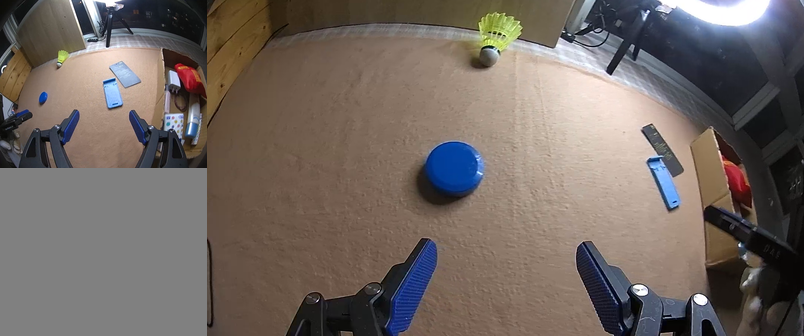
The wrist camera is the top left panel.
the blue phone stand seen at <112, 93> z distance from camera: 19.6cm
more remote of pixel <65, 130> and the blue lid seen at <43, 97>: the blue lid seen at <43, 97>
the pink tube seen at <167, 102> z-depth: 13.0cm
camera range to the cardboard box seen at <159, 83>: 15.2cm
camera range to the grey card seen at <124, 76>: 21.5cm
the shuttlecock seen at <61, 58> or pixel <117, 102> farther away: the shuttlecock seen at <61, 58>
